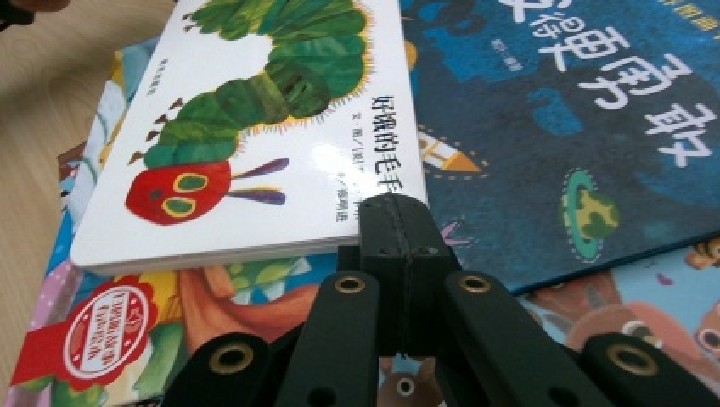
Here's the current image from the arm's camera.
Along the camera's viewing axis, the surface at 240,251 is 4.5 in out.
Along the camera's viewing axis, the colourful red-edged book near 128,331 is 4.7 in out.
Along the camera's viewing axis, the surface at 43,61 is 12.8 in out.
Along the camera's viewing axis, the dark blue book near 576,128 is 4.9 in out.
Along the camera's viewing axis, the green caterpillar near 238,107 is 6.0 in out.
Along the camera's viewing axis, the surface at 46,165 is 9.2 in out.
